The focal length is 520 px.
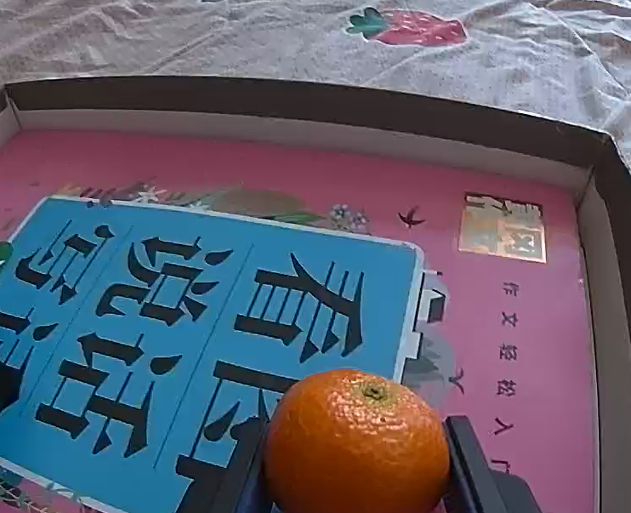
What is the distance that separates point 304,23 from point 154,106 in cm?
13.4

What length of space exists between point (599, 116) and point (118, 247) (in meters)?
0.247

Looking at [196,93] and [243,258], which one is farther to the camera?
[196,93]

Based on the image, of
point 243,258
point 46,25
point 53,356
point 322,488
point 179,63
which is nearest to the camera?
point 322,488

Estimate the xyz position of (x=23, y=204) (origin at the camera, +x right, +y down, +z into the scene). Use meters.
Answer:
(-0.135, -0.026, 0.215)

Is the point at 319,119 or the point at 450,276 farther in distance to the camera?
the point at 319,119

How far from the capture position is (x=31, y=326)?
16.5 centimetres

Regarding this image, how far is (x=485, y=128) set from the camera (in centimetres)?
19.9

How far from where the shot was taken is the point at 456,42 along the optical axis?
302mm

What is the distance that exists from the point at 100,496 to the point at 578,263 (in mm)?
173

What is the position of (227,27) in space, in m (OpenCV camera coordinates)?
(-0.060, -0.151, 0.319)

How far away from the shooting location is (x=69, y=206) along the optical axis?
0.211 meters

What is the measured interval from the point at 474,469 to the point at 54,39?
376 mm

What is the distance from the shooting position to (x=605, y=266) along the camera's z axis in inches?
6.37

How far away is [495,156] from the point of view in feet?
0.666

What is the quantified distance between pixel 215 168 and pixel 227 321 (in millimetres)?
80

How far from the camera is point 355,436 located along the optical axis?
9.4cm

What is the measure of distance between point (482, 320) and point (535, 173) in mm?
78

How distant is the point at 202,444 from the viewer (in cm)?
13.5

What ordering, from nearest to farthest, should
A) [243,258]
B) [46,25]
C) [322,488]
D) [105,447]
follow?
[322,488]
[105,447]
[243,258]
[46,25]

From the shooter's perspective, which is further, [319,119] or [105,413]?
[319,119]

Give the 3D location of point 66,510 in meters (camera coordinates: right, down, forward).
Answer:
(-0.070, 0.068, 0.120)

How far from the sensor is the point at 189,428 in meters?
0.138
